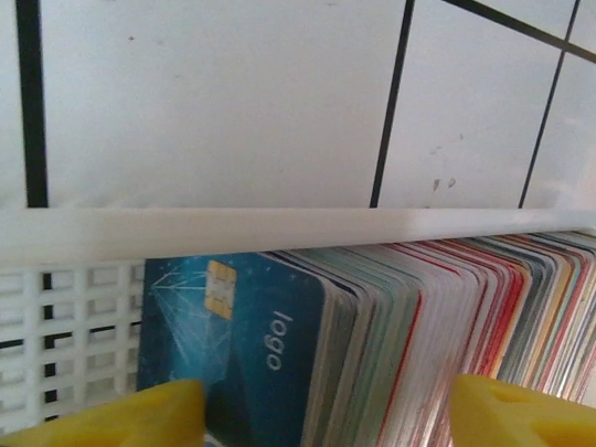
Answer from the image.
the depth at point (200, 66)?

0.105 m

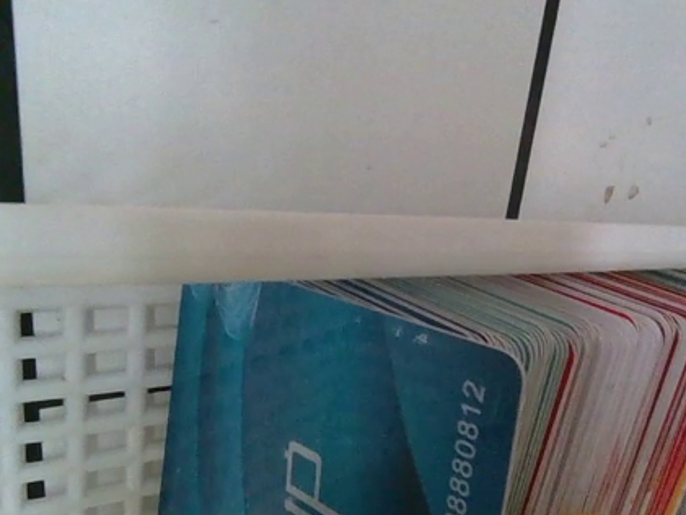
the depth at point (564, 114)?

0.145 m

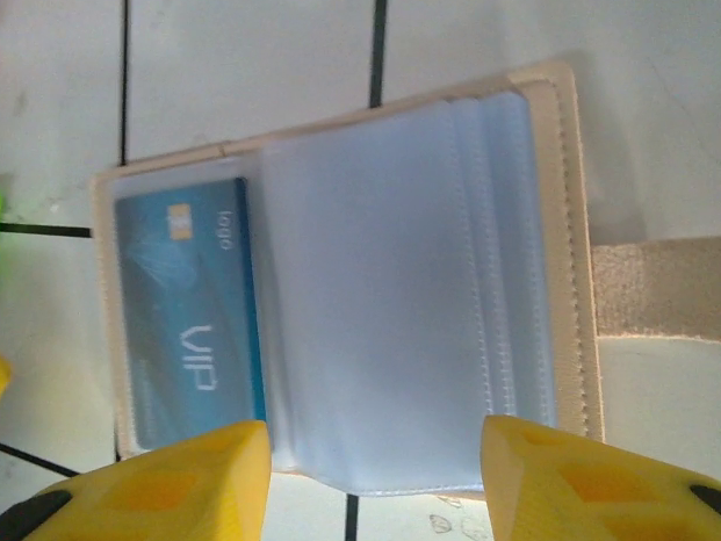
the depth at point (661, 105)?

0.100 m

